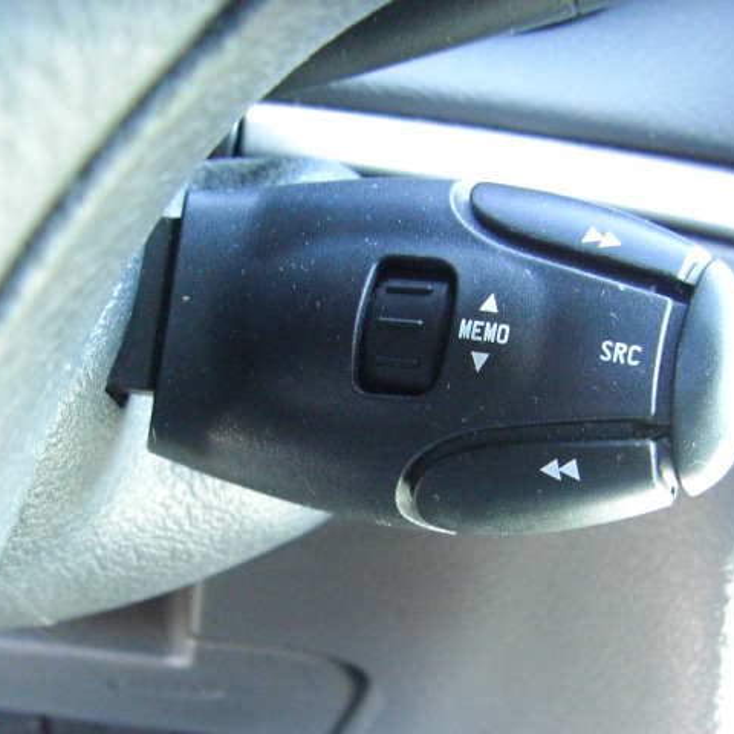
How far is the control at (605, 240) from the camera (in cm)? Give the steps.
Edge pixels: (470, 198), (710, 262)
Physical size ≈ 3.4 cm
Size in pixels = √((710 - 470)² + (262 - 198)²) = 248 px
Focal length ≈ 1070 px
Depth = focal length · physical size / size in pixels = 1070 · 3.4 / 248 = 14.7 cm
